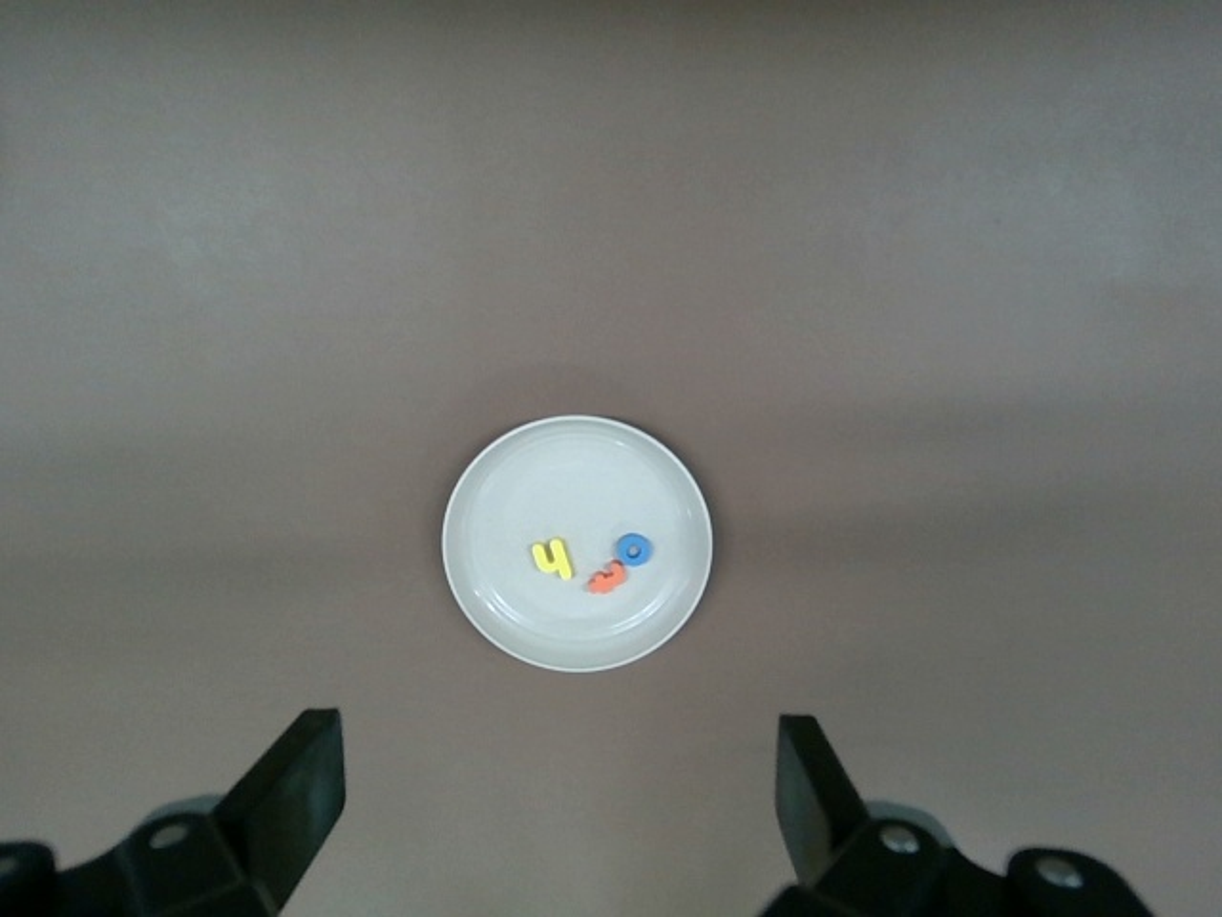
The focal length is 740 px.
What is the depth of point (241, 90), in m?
0.499
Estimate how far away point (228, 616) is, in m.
0.579
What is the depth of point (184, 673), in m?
0.589
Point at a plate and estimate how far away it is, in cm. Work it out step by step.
Pixel: (579, 530)
Edge pixels: (443, 544), (711, 544)
Span in the image = 711 − 443 = 268 px
Physical span ≈ 19.8 cm
Depth = focal length × physical span / span in the image = 740 × 19.8 / 268 = 54.7 cm
